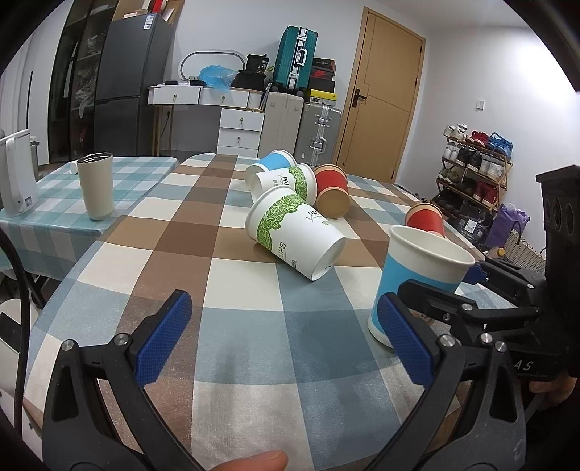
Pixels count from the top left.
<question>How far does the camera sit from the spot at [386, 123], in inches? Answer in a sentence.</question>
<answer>The spot at [386, 123] appears at a camera distance of 89.0 in.</answer>
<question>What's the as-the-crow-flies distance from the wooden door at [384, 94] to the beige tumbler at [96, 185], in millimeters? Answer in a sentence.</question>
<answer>The actual distance between the wooden door at [384, 94] and the beige tumbler at [96, 185] is close to 2768 mm.</answer>
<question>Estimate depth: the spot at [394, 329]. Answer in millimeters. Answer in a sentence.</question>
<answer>In camera coordinates, the spot at [394, 329] has a depth of 88 mm.</answer>
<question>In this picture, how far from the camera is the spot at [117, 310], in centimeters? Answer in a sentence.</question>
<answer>From the viewpoint of this photo, the spot at [117, 310] is 13.1 cm away.</answer>
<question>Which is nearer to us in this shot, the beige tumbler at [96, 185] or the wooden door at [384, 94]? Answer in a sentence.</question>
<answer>Depth-wise, of the beige tumbler at [96, 185] and the wooden door at [384, 94], the nearer is the beige tumbler.</answer>
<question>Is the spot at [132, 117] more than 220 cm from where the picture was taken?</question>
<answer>no</answer>
